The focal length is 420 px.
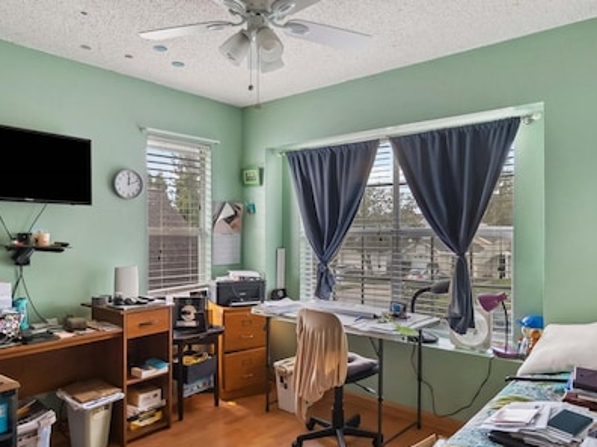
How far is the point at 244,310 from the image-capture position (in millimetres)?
3633

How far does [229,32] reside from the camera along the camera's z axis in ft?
8.89

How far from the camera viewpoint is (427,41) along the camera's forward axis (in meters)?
2.79

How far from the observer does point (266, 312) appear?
135 inches

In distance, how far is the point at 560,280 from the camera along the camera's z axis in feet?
8.10

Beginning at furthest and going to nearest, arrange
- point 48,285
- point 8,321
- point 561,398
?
point 48,285
point 8,321
point 561,398

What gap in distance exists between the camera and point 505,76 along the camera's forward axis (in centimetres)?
274

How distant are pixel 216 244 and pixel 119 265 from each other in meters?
0.94

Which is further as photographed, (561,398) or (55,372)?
(55,372)

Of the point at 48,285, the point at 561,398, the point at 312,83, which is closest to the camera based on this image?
the point at 561,398

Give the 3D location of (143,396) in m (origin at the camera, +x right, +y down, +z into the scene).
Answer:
(-1.07, 1.22, 2.93)

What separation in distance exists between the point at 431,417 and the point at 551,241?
1520 mm

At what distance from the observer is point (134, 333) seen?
2889 mm

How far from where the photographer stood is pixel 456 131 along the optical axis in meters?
3.07

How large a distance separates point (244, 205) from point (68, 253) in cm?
167

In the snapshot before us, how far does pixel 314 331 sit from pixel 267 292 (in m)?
1.51

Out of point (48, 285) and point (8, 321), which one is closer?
point (8, 321)

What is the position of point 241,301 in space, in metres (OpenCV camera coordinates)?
(-0.49, 0.69, 3.68)

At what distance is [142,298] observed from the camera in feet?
10.5

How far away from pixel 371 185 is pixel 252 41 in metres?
1.82

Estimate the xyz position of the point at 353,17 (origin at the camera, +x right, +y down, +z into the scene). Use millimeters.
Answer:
(324, -1185, 2498)

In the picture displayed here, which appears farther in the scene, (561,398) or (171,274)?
(171,274)

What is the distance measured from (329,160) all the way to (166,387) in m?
2.27
